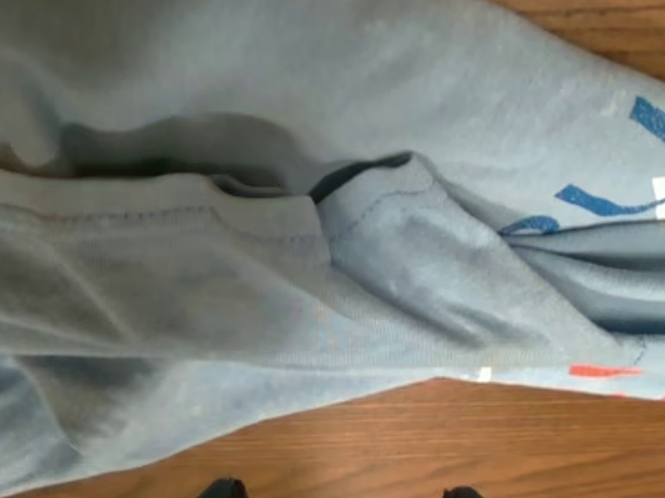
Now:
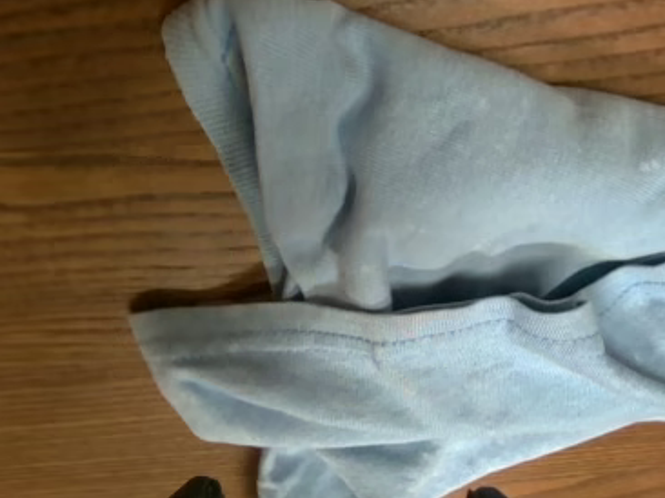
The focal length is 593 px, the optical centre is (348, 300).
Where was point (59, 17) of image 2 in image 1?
out of view
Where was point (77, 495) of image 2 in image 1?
hidden
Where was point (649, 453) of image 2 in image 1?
out of view
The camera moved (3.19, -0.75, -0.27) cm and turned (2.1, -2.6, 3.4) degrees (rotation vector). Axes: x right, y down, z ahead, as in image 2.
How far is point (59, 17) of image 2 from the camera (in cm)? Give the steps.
Match in image 1: out of view, so can't triangulate
Estimated depth ≈ 12.9 cm
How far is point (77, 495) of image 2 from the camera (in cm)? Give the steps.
Match in image 1: hidden, so can't triangulate
Estimated depth ≈ 23.4 cm
